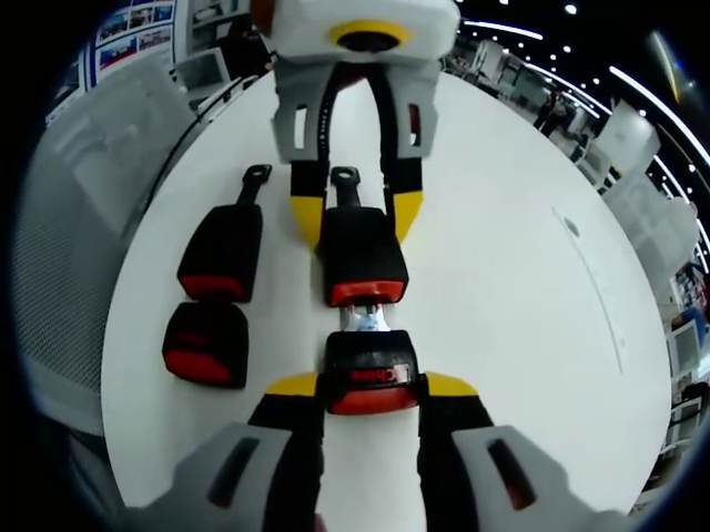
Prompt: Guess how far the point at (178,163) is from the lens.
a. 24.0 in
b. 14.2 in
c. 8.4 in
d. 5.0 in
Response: c. 8.4 in

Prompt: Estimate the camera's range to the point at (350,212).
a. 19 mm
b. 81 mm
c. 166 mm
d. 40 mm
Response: c. 166 mm

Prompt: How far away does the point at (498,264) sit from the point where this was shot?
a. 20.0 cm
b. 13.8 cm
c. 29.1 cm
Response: a. 20.0 cm

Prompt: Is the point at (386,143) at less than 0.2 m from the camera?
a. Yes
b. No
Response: a. Yes

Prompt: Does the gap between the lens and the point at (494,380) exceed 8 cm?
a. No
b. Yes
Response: b. Yes

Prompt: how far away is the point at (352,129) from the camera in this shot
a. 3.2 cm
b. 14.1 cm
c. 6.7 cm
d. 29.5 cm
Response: d. 29.5 cm

